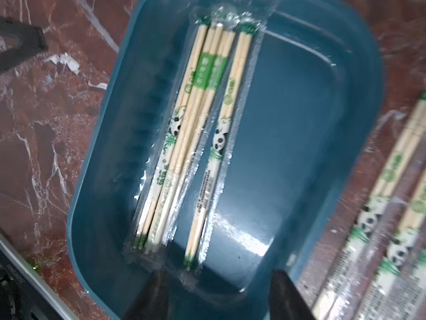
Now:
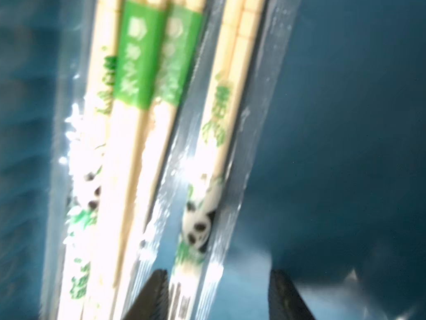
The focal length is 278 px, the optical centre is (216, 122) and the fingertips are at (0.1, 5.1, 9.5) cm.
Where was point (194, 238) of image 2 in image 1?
[217, 146]
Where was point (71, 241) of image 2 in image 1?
[163, 151]
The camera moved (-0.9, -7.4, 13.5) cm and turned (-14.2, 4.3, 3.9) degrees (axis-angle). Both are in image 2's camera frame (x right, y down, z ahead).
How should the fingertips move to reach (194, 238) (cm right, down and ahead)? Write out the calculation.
In image 1: (217, 146)
Lens distortion: small
With the camera's turn undone = (217, 146) rotated by (14.2, -4.3, -3.9) degrees = (195, 77)
Disparity in y = 77 - 238 = -161 px
Pixels from centre = 77 - 122 = -45 px
Depth = (focal length * move down - pixels from centre * move ahead) / disparity = (278 * (-7.4) - (-45) * 13.5) / (-161) = (-2057.2 - (-607.5)) / (-161) = -1449.7 / (-161) = 9.0 cm
Right of the camera ~ -0.7 cm
Down from the camera ~ 3.5 cm
From the fingertips = (right, down, depth) - fingertips = (-0.7, 3.5, 9.0) - (0.1, 5.1, 9.5) = (-0.8, -1.6, -0.5) cm
Would closing now pinch that exact spot? maybe
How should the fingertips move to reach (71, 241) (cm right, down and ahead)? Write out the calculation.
In image 1: (163, 151)
Lens distortion: small
With the camera's turn undone = (163, 151) rotated by (14.2, -4.3, -3.9) degrees = (140, 86)
Disparity in y = 86 - 241 = -155 px
Pixels from centre = 86 - 122 = -36 px
Depth = (focal length * move down - pixels from centre * move ahead) / disparity = (278 * (-7.4) - (-36) * 13.5) / (-155) = (-2057.2 - (-486)) / (-155) = -1571.2 / (-155) = 10.1 cm
Right of the camera ~ -5.3 cm
Down from the camera ~ 4.0 cm
From the fingertips = (right, down, depth) - fingertips = (-5.3, 4.0, 10.1) - (0.1, 5.1, 9.5) = (-5.4, -1.1, 0.6) cm
Would closing now pinch that exact spot? no
